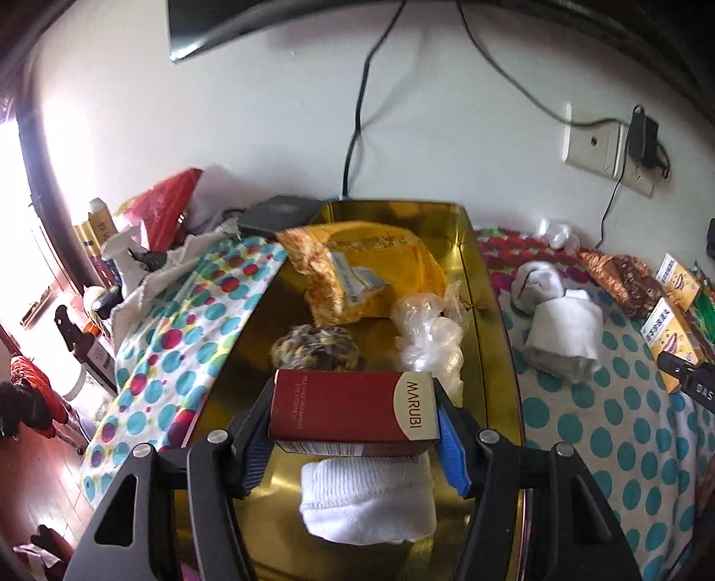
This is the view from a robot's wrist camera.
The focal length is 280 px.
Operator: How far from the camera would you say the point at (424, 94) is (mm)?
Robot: 257 mm
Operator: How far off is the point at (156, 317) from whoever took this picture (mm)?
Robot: 278 mm
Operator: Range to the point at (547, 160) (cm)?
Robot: 25.0 cm
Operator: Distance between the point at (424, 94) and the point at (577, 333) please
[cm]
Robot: 31.2 cm
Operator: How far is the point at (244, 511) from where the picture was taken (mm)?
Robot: 123 mm
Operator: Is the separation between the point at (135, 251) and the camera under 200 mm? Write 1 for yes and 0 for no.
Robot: 0
